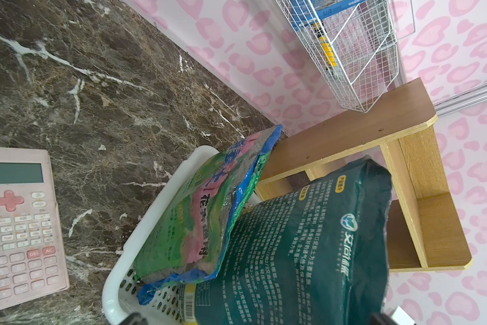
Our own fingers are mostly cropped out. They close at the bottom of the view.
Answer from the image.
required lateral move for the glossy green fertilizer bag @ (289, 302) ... right
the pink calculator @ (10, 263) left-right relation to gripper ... left
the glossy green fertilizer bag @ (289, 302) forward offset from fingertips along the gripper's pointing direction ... 3.0 inches
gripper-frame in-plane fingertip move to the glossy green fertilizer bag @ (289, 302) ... right: 1.1 inches, then down: 3.2 inches
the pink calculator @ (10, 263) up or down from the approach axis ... down
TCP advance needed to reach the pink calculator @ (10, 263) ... 4.9 inches
